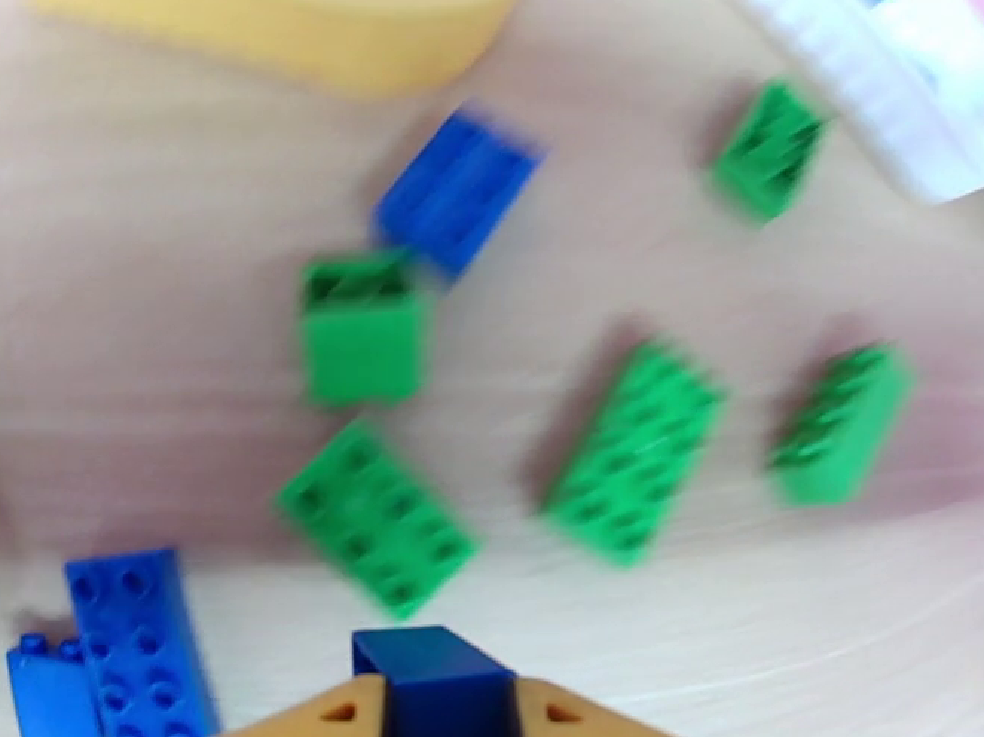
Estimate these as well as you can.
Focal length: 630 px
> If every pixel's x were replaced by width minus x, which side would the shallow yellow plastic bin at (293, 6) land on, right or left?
Right.
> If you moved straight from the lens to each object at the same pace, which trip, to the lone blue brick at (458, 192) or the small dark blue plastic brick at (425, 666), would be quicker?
The small dark blue plastic brick.
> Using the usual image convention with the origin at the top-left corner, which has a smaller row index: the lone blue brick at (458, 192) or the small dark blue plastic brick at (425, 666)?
The lone blue brick.
